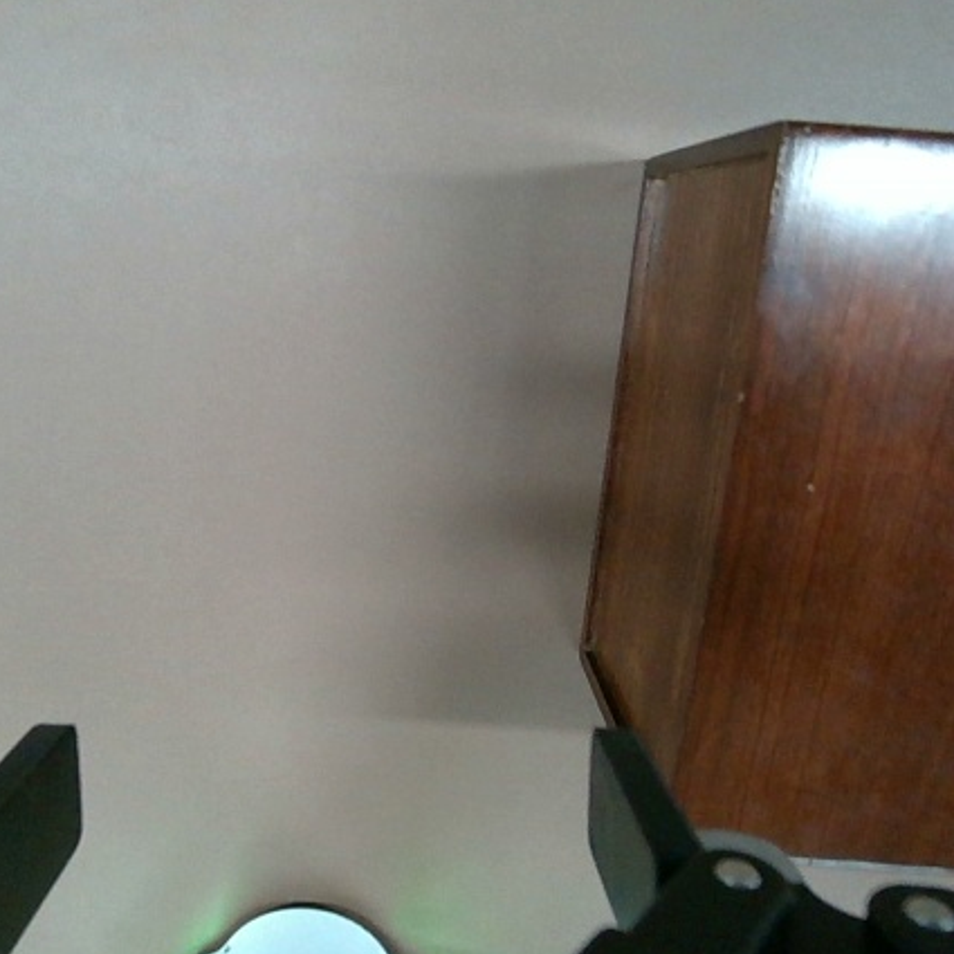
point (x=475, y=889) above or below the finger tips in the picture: Below.
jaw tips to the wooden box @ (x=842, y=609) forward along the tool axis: 22.9 cm.
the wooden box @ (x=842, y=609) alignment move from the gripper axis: 21.7 cm right, 3.3 cm down.
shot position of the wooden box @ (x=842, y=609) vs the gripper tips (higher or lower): Higher.
